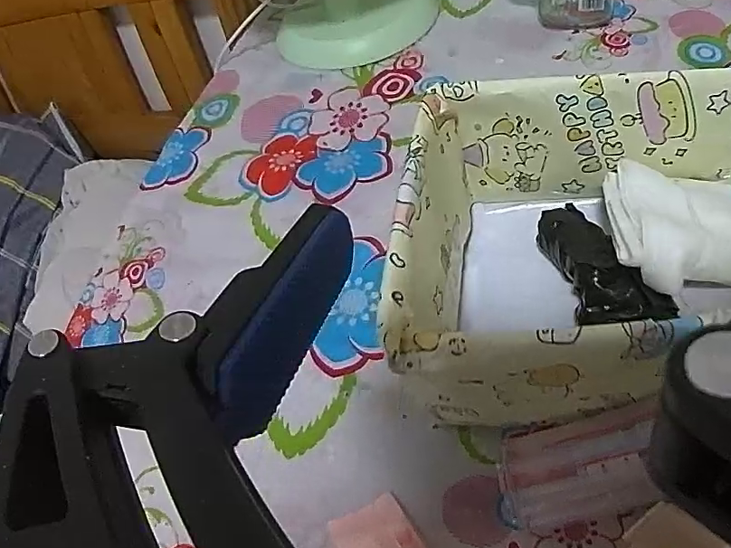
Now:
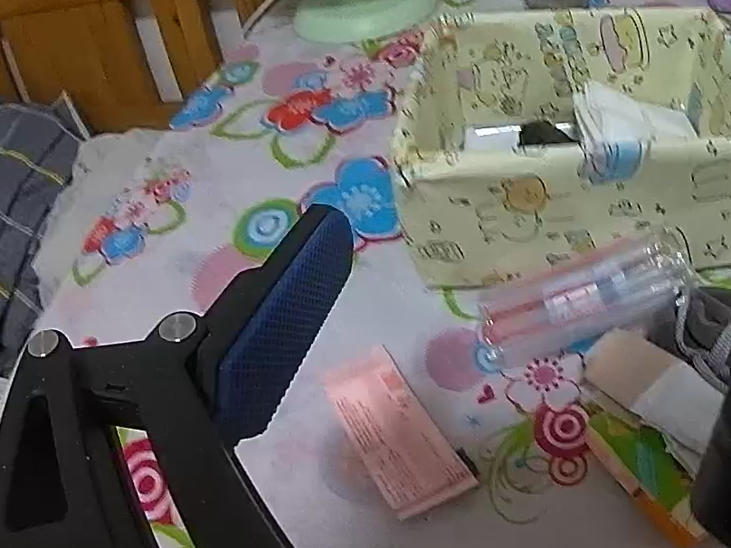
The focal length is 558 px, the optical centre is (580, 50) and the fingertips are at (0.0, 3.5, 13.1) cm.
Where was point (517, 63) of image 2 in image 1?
[533, 138]
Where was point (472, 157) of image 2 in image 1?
[487, 338]
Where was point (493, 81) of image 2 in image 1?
[505, 158]
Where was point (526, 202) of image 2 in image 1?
[554, 380]
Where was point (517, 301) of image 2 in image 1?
[545, 464]
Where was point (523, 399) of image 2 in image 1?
out of view
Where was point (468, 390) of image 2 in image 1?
[492, 547]
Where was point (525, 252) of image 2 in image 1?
[552, 409]
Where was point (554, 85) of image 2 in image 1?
[579, 162]
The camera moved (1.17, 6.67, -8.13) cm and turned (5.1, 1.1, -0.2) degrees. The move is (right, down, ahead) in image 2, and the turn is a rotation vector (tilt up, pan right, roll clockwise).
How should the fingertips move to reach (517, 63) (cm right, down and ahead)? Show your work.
Same point in image 1: (533, 138)
Lens distortion: small
With the camera's turn undone = (533, 138) rotated by (-5.1, -1.1, 0.2) degrees = (521, 190)
Disparity in y = 190 − 63 = 127 px
Pixels from centre = 190 − 50 = 140 px
Depth = (focal length × move down − pixels from centre × move ahead) / disparity = (558 × 6.67 − 140 × (-8.13)) / 127 = (3721.86 − (-1138.2)) / 127 = 4860.06 / 127 = 38.3 cm
Right of the camera = (x − centre x) × depth / focal length = (517 − 580) × 38.3 / 558 = -4.3 cm
Down from the camera = (y − centre y) × depth / focal length = (63 − 50) × 38.3 / 558 = 0.9 cm
From the fingertips = (right, down, depth) − fingertips = (-4.3, 0.9, 38.3) − (0.0, 3.5, 13.1) = (-4.3, -2.6, 25.2) cm
Is that point where the fingertips would close? no
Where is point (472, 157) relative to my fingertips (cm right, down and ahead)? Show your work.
Same point in image 1: (487, 338)
Lens distortion: too large to triangulate
Estimated depth ≈ 23.8 cm
Right of the camera ≈ -4.7 cm
Down from the camera ≈ 4.7 cm
From the fingertips = (right, down, depth) − fingertips = (-4.7, 4.7, 23.8) − (0.0, 3.5, 13.1) = (-4.7, 1.2, 10.7) cm
Is that point where the fingertips would close? no
